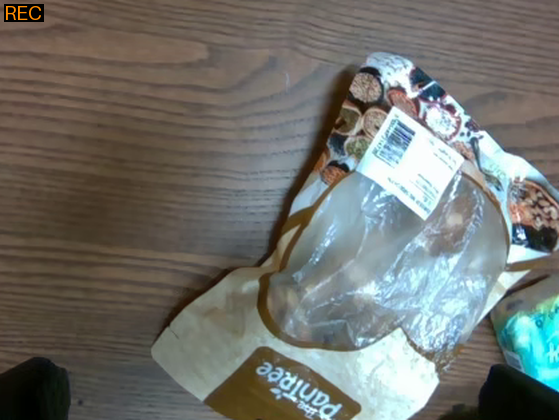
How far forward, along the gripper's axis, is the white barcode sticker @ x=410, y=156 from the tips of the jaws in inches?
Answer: 5.7
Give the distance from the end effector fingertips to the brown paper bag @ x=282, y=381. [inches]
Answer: 5.7
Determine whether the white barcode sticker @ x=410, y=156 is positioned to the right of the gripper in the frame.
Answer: Yes.
